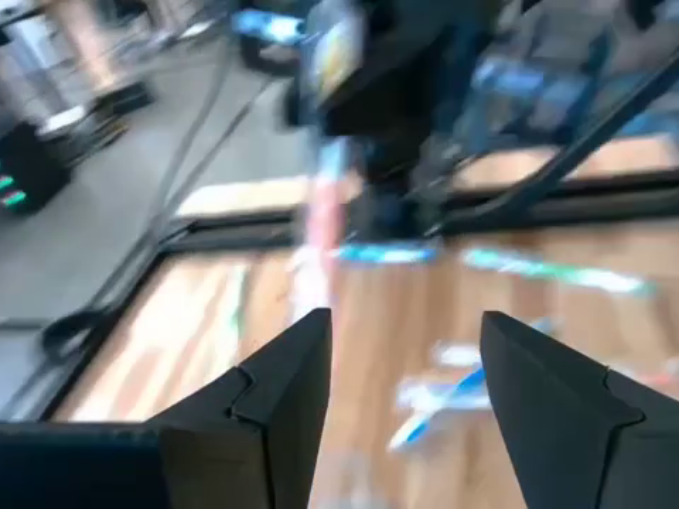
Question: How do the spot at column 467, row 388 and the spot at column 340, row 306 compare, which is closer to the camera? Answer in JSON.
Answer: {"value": "spot at column 467, row 388"}

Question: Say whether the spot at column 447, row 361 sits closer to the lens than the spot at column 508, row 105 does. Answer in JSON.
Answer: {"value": false}

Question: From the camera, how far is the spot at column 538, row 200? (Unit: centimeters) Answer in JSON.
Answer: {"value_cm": 52.3}

